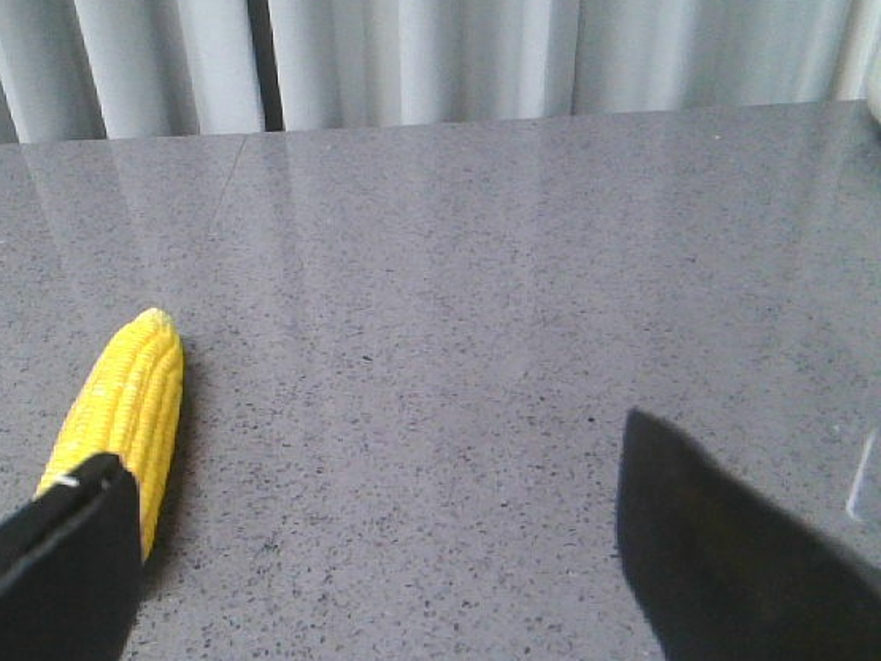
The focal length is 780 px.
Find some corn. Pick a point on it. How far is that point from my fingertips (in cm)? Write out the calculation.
Where the fingertips would meet: at (388, 502), depth ≈ 11.7 cm
Corn: at (124, 413), depth ≈ 34.7 cm
Forward = object depth − fingertip depth = 34.7 − 11.7 = 23.0 cm
Right of the fingertips ≈ -11.1 cm
Down from the fingertips ≈ 2.4 cm
Total distance = √(forward² + right² + down²) = √(23.0² + (-11.1)² + 2.4²) = 25.7 cm
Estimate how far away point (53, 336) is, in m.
0.481
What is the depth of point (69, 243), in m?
0.583
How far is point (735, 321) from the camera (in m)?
0.453
